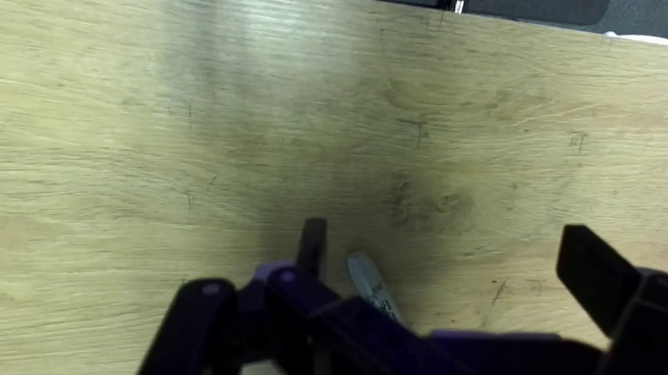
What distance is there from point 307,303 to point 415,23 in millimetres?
229

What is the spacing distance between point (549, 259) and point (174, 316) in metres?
0.32

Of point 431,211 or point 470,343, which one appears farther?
point 431,211

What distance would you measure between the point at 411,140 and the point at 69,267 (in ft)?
0.80

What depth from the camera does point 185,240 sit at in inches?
11.71

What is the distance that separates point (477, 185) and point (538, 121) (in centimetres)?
6.3

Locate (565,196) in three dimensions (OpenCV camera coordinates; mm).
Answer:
(179, 7, 330)

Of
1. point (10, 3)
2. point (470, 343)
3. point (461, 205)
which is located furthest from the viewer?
point (461, 205)

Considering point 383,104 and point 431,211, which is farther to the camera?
point 431,211

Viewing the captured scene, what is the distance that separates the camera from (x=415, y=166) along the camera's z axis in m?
0.31

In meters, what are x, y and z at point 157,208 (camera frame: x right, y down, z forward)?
(-0.115, 0.014, 0.289)

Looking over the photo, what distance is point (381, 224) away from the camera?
1.032 ft

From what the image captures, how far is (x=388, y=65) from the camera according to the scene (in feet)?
0.93

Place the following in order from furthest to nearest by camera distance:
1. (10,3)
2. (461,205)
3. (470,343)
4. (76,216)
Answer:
1. (461,205)
2. (76,216)
3. (10,3)
4. (470,343)

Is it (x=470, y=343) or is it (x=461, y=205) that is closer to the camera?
(x=470, y=343)

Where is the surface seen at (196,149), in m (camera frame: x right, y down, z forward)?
(-0.087, -0.024, 0.282)

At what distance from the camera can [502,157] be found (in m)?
0.31

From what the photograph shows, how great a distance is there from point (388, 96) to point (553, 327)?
249mm

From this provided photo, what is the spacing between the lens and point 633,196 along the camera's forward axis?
13.32 inches

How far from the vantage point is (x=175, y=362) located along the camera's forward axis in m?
0.09

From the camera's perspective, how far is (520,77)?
0.30 meters

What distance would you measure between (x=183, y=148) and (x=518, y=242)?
0.26 meters

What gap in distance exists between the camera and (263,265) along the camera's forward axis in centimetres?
30.7
